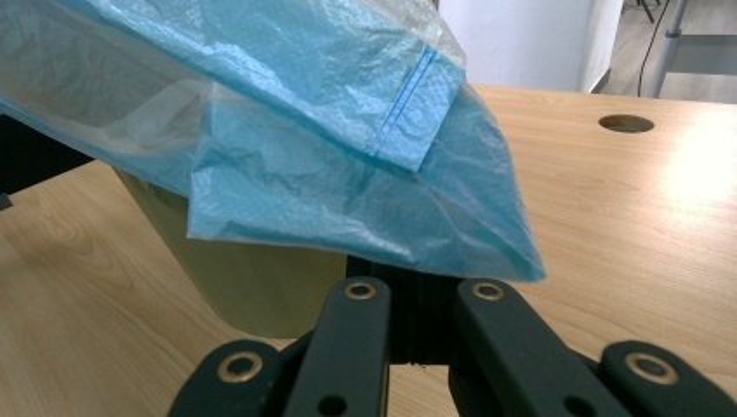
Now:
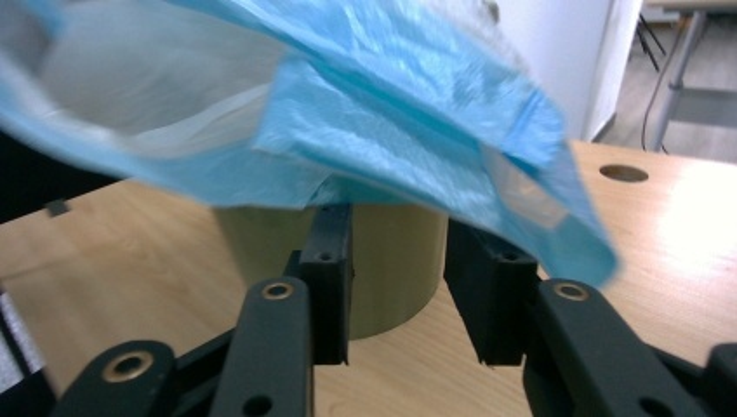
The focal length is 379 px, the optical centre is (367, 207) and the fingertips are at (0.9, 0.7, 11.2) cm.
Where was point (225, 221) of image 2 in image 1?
[145, 205]
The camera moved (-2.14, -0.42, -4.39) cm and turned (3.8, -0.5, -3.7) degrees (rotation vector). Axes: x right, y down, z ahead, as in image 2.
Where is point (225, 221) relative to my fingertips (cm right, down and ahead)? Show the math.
Same point in image 1: (145, 205)
Lens distortion: small
With the camera's turn undone = (145, 205) rotated by (-3.8, 0.5, 3.7) degrees = (149, 216)
Parallax in x = 149 − 225 = -76 px
Pixels from centre = 149 − 367 = -218 px
Depth = (focal length × move right − pixels from centre × move ahead) ÷ parallax = (379 × (-2.14) − (-218) × (-4.39)) ÷ (-76) = (-811.06 − 957.02) ÷ (-76) = -1768.08 ÷ (-76) = 23.3 cm
Right of the camera = (x − centre x) × depth ÷ focal length = (225 − 367) × 23.3 ÷ 379 = -8.7 cm
Down from the camera = (y − centre y) × depth ÷ focal length = (221 − 207) × 23.3 ÷ 379 = 0.9 cm
Offset = (right, down, depth) − fingertips = (-8.7, 0.9, 23.3) − (0.9, 0.7, 11.2) = (-9.6, 0.2, 12.1) cm
Would closing now pinch that exact spot? no
